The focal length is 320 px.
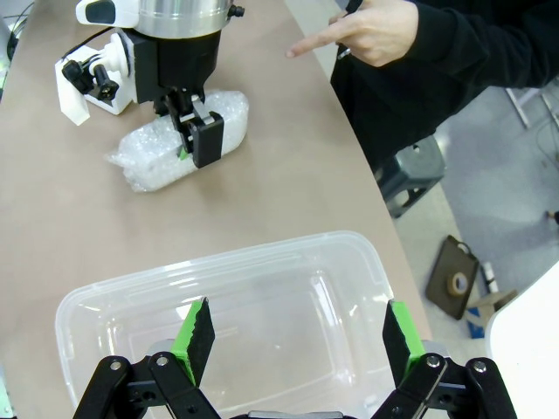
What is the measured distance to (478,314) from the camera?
1.343 m

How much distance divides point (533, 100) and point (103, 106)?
12.099 ft

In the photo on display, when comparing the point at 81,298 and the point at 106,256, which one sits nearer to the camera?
the point at 81,298

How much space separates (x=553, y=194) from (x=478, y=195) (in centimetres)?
117.6

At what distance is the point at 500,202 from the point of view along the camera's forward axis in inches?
70.45

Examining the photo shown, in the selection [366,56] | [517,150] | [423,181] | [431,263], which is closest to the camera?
[366,56]

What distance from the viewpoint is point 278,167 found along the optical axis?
44.3 cm

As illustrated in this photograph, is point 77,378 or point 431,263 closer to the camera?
point 77,378

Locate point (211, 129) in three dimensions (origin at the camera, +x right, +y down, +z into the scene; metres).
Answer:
(-0.060, -0.076, 0.267)

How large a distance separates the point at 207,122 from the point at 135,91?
0.069 m

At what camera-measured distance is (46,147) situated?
376mm

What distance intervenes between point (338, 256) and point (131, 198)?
270 mm

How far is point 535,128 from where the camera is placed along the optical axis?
2.249m

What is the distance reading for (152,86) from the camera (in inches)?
9.47

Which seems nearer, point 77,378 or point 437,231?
point 77,378

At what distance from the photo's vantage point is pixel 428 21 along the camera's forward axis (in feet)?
0.956

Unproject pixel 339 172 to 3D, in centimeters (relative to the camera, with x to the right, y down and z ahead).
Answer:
(8.8, -6.4, 46.2)

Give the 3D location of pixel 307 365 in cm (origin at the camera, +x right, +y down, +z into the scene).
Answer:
(3.3, 18.4, 36.0)

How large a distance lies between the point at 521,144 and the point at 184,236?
284.2 cm

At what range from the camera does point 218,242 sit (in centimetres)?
39.0

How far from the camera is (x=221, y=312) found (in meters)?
0.361

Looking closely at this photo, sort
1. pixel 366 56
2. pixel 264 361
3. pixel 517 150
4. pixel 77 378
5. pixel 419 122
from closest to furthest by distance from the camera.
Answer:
pixel 77 378 → pixel 366 56 → pixel 264 361 → pixel 419 122 → pixel 517 150

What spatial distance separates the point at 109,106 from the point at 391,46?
1.287 feet
